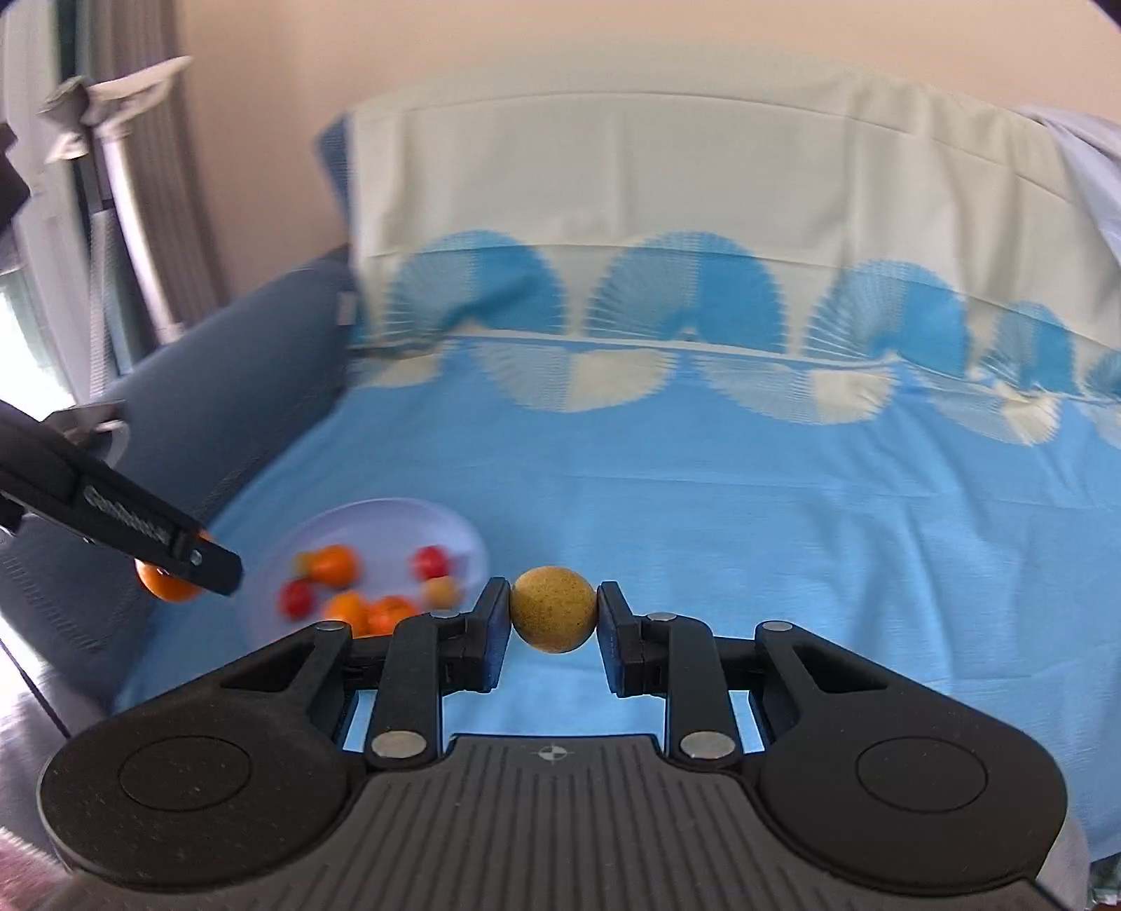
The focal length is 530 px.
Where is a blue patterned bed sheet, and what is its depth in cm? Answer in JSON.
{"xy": [912, 504], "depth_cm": 41.5}
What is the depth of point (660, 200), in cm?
60.2
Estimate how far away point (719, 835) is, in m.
0.042
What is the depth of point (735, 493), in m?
0.460
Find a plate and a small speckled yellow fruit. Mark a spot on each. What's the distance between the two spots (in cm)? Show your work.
Plate: at (383, 532), depth ≈ 44.2 cm
Small speckled yellow fruit: at (551, 599), depth ≈ 12.8 cm
Gap in the image plane ≈ 15.2 cm
Depth gap = 44.2 - 12.8 = 31.4 cm
Straight-line distance = sqrt(gap in the image plane^2 + depth gap^2) = sqrt(15.2^2 + 31.4^2) = 34.9 cm
